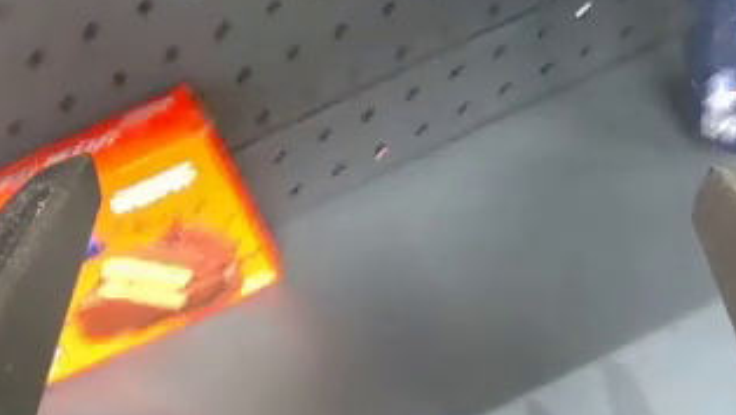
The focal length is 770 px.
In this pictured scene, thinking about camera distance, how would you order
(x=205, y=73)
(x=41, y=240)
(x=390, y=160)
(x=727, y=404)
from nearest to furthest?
1. (x=41, y=240)
2. (x=727, y=404)
3. (x=205, y=73)
4. (x=390, y=160)

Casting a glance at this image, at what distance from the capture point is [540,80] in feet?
1.381

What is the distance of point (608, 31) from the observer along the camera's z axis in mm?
418

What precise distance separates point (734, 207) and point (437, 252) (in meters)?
0.259

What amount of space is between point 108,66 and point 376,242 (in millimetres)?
150

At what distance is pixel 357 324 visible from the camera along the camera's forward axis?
1.160 ft

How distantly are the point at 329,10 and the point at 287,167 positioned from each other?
0.083m

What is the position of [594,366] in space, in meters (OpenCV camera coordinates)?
(0.092, 0.065, 0.313)

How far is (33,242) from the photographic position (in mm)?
103

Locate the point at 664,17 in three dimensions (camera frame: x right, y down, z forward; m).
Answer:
(0.161, -0.103, 0.428)

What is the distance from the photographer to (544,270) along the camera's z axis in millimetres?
351

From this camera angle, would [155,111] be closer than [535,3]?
Yes

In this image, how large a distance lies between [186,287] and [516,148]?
7.22 inches

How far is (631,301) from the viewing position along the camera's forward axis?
330 millimetres

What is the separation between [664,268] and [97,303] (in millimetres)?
253

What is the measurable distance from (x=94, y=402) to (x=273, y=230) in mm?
123

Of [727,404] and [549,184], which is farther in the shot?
[549,184]

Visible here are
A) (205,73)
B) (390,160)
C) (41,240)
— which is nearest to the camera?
(41,240)

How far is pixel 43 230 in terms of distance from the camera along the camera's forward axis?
0.349 ft

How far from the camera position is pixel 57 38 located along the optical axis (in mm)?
308

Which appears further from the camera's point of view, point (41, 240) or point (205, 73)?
point (205, 73)

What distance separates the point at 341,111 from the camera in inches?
15.07

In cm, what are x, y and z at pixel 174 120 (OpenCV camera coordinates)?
(-8.0, -3.6, 32.0)
